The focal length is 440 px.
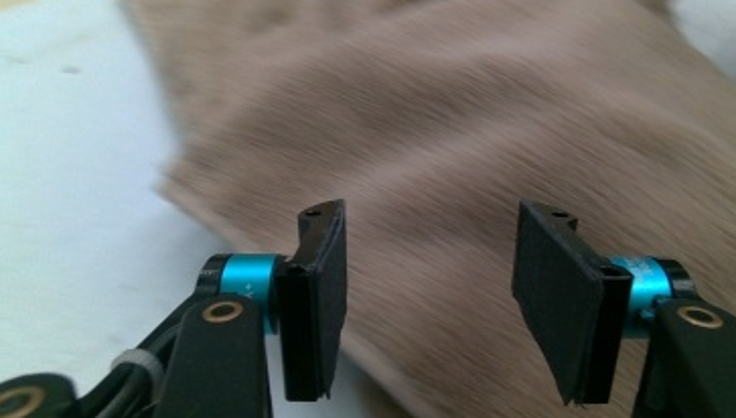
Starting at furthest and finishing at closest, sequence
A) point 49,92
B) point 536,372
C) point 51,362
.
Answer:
1. point 49,92
2. point 51,362
3. point 536,372

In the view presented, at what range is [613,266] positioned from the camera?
7.1 cm

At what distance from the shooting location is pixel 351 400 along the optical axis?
15.0cm

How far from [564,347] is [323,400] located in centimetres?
9.9

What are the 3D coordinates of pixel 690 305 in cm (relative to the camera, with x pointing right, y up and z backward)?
(5.2, -1.5, -6.7)

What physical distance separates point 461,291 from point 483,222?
0.03 m

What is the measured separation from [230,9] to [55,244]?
0.18 meters

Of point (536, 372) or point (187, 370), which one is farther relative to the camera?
point (536, 372)

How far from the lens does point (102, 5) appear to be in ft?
1.00

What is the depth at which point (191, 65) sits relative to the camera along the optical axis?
0.26 meters

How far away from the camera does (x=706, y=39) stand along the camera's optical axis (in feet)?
0.92

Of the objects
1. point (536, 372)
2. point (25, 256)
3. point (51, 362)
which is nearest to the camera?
point (536, 372)

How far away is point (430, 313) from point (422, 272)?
0.02 m

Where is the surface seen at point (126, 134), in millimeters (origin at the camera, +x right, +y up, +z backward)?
(-123, 38, -230)

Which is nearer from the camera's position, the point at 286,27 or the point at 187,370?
the point at 187,370

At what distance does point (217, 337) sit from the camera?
6.5 cm

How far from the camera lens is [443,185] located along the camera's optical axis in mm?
172

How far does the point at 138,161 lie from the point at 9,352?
95 millimetres

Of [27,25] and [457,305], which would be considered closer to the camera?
[457,305]

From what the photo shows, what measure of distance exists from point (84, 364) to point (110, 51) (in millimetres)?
196

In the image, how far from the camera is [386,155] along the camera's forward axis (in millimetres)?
186

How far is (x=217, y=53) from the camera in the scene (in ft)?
0.85

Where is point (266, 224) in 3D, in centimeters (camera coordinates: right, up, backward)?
(-4.0, -0.6, -17.8)
